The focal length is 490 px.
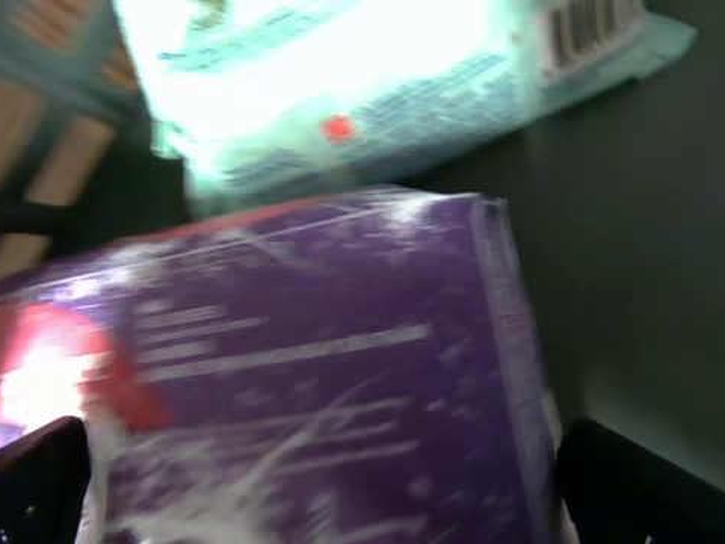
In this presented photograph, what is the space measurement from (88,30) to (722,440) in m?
0.173

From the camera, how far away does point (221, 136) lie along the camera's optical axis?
11.0 centimetres

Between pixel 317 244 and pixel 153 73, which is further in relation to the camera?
pixel 153 73

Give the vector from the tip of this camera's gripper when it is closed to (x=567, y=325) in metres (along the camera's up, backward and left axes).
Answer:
(0.021, -0.029, -0.058)

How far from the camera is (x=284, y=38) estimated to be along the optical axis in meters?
0.102

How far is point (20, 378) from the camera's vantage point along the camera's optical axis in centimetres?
9.1

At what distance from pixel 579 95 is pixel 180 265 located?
3.75 inches

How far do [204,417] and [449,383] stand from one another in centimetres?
4.2

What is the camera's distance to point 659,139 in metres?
0.118

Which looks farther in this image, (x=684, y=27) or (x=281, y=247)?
(x=684, y=27)

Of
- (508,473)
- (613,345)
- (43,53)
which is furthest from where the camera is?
(613,345)

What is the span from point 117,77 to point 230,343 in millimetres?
82

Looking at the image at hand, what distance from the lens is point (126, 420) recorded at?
8.6 centimetres

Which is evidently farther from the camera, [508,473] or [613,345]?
[613,345]

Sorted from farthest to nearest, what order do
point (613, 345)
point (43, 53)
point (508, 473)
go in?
point (613, 345) → point (43, 53) → point (508, 473)

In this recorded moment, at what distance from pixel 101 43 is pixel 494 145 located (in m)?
0.098

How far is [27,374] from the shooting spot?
3.56 inches

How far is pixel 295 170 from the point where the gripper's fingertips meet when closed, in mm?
61

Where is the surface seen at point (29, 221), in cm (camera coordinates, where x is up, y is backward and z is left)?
(1.4, -12.4, 9.0)

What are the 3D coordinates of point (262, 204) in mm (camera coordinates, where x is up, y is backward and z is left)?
(16, -117, 24)

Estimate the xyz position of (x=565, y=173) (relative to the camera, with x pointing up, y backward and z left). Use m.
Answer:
(0.024, -0.122, -0.048)

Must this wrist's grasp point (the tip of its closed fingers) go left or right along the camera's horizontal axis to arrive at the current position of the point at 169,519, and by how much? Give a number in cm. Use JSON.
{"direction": "left", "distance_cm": 2.5}

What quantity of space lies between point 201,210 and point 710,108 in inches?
4.78

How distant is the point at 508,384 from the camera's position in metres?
0.080

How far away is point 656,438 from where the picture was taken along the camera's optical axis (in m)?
0.121

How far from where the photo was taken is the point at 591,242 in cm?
12.2

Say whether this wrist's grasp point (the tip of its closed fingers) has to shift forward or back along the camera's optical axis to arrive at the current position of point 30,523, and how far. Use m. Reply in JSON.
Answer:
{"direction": "back", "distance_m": 0.019}
